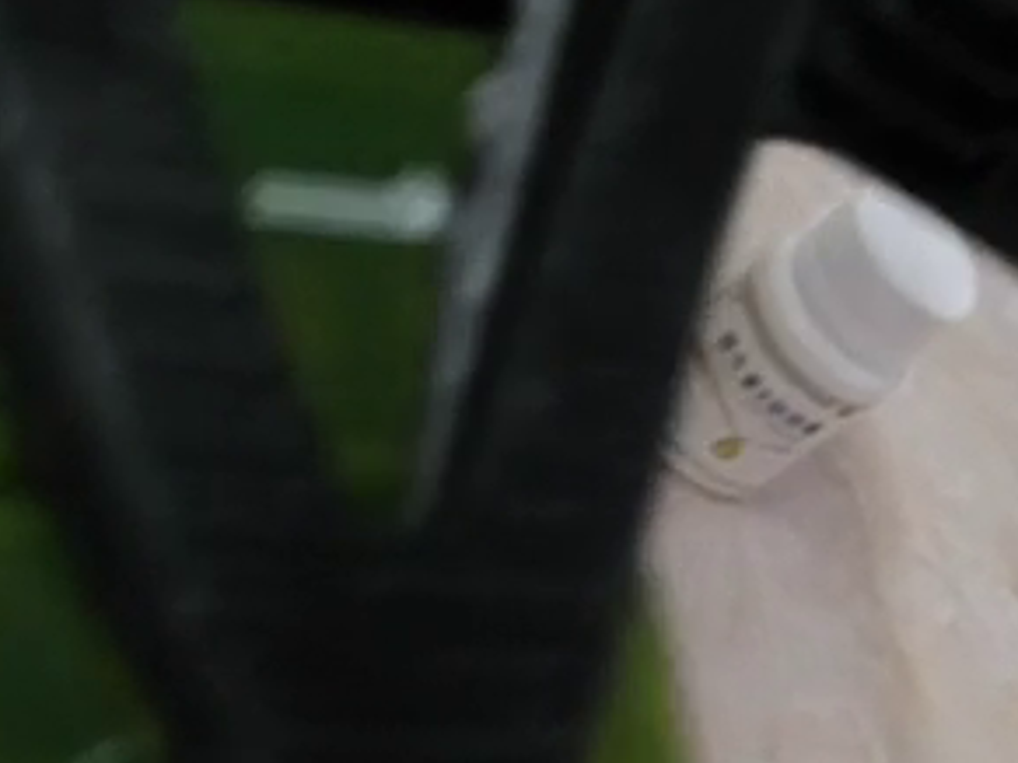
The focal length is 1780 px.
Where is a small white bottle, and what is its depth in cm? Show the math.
Position in the image: (813, 337)
Edges: (752, 268), (862, 408)
Apparent span = sqrt((862 - 752)^2 + (408 - 268)^2) = 178 px
Actual span ≈ 3.1 cm
Depth = focal length * actual span / apparent span = 1780 * 3.1 / 178 = 31.0 cm
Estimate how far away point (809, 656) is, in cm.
32.2
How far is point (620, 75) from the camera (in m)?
0.085
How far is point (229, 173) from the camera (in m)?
0.075
